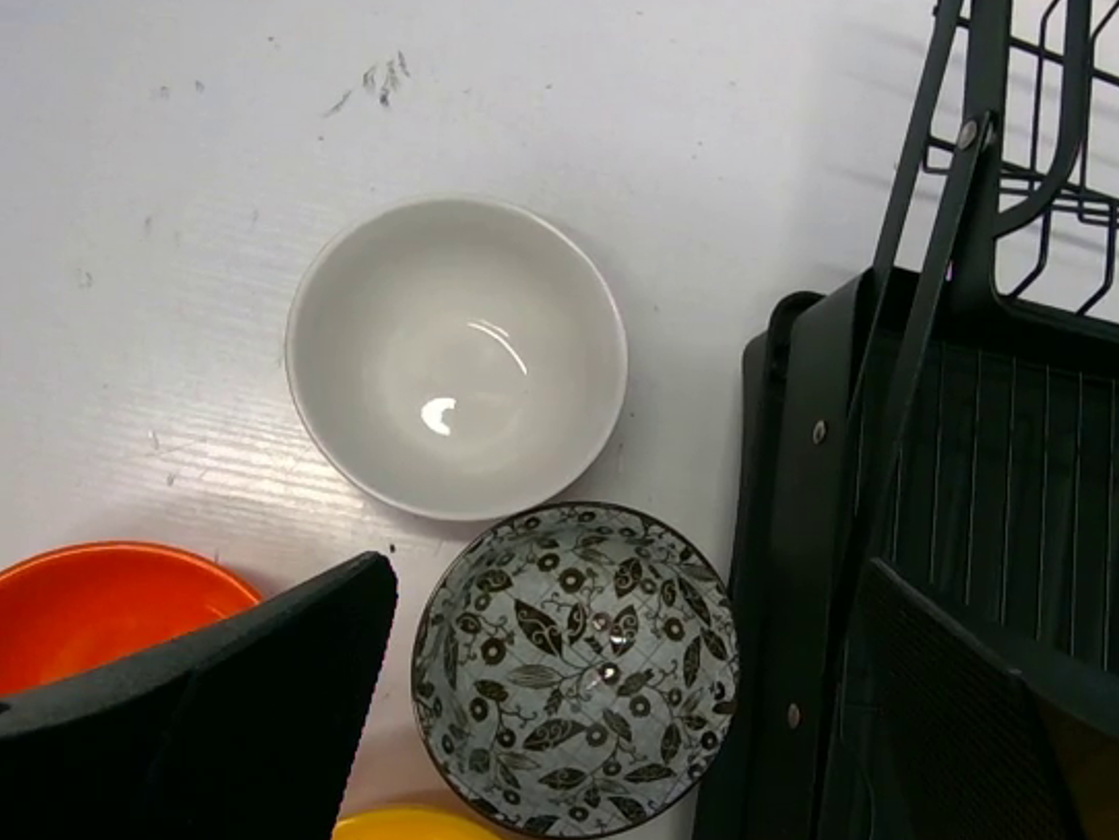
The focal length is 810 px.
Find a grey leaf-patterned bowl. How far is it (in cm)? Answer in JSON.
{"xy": [572, 665], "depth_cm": 32.8}
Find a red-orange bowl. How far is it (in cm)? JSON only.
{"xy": [87, 605], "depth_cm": 26.1}
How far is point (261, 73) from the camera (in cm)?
32.5
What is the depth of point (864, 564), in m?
0.251
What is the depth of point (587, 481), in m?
0.345
